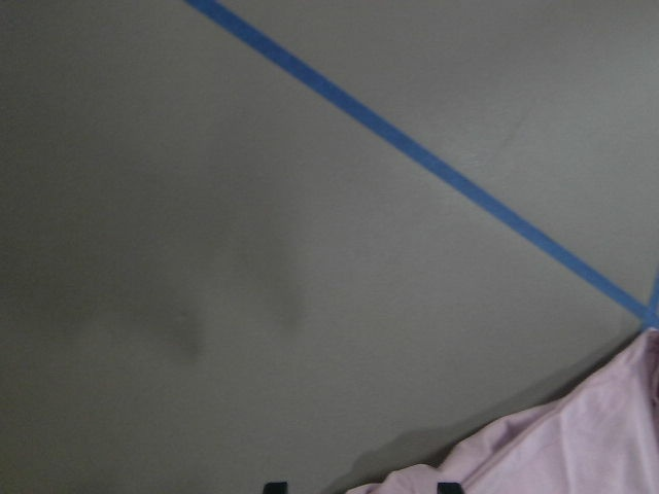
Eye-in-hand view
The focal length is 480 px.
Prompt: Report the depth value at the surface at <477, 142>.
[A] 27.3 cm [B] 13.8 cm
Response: A

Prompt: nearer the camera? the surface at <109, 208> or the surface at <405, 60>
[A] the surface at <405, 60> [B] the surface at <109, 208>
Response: B

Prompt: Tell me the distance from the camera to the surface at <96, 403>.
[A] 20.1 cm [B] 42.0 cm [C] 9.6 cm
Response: A

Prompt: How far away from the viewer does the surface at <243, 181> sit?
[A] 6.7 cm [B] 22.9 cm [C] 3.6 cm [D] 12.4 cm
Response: B

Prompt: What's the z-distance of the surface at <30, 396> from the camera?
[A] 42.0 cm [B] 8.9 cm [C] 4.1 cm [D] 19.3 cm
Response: D

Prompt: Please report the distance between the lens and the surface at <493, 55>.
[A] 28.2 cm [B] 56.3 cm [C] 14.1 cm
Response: A

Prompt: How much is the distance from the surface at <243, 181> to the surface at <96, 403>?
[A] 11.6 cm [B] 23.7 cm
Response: A

